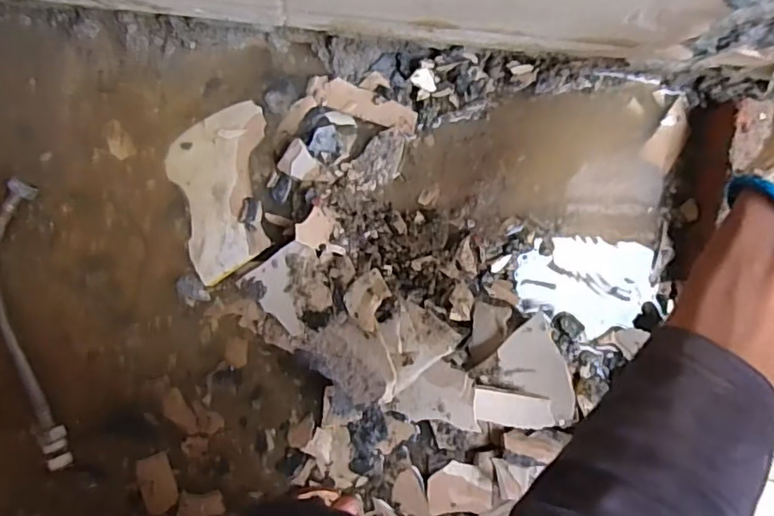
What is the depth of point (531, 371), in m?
0.453
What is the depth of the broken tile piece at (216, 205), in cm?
48.3
